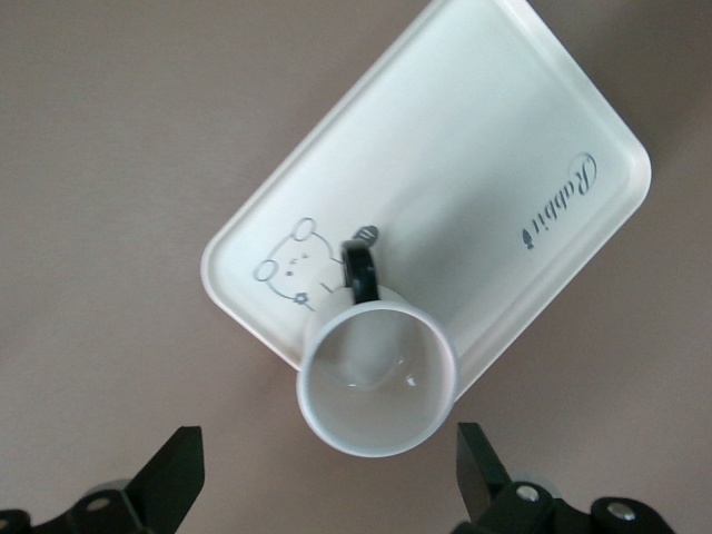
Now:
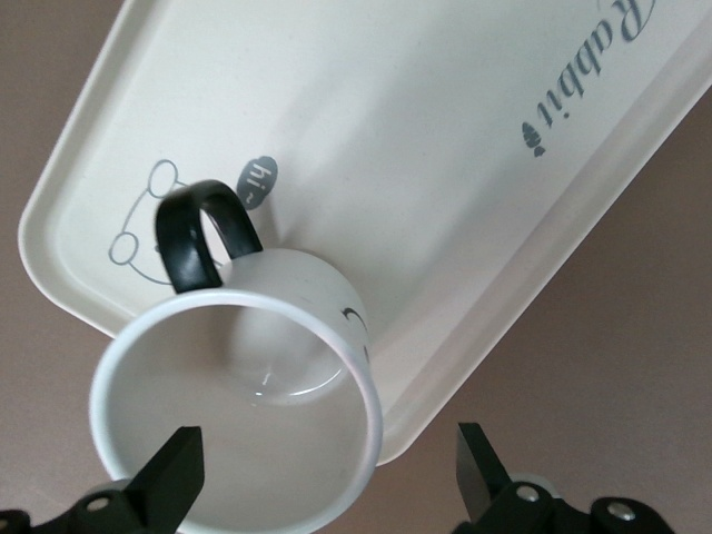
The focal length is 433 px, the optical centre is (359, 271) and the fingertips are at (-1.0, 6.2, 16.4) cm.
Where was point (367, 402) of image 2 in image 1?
[451, 369]
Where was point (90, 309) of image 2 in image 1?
[237, 310]
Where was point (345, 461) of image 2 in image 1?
[425, 412]
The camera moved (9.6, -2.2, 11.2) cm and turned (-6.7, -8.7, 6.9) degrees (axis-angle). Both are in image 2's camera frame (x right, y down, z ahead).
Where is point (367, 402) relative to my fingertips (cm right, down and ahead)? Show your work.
In image 1: (451, 369)
Lens distortion: small
With the camera's turn undone = (451, 369) rotated by (6.7, 8.7, -6.9) degrees = (529, 304)
Parallax in x = 529 − 367 = 162 px
Pixels from centre = 529 − 359 = 170 px
Depth = (focal length × move right − pixels from centre × move ahead) / parallax = (433 × 9.6 − 170 × 11.2) / 162 = (4156.8 − 1904) / 162 = 2252.8 / 162 = 13.9 cm
Right of the camera = (x − centre x) × depth / focal length = (367 − 359) × 13.9 / 433 = 0.3 cm
Down from the camera = (y − centre y) × depth / focal length = (402 − 271) × 13.9 / 433 = 4.2 cm
Offset = (right, down, depth) − fingertips = (0.3, 4.2, 13.9) − (-1.0, 6.2, 16.4) = (1.3, -2.0, -2.5) cm
Is that point where the fingertips would close? no
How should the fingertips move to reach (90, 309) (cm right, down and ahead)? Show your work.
In image 1: (237, 310)
Lens distortion: small
With the camera's turn undone = (237, 310) rotated by (6.7, 8.7, -6.9) degrees = (308, 269)
Parallax in x = 308 − 90 = 218 px
Pixels from centre = 308 − 359 = -51 px
Depth = (focal length × move right − pixels from centre × move ahead) / parallax = (433 × 9.6 − (-51) × 11.2) / 218 = (4156.8 − (-571.2)) / 218 = 4728 / 218 = 21.7 cm
Right of the camera = (x − centre x) × depth / focal length = (90 − 359) × 21.7 / 433 = -13.5 cm
Down from the camera = (y − centre y) × depth / focal length = (309 − 271) × 21.7 / 433 = 1.9 cm
Offset = (right, down, depth) − fingertips = (-13.5, 1.9, 21.7) − (-1.0, 6.2, 16.4) = (-12.5, -4.3, 5.3) cm
Is that point where the fingertips would close? no
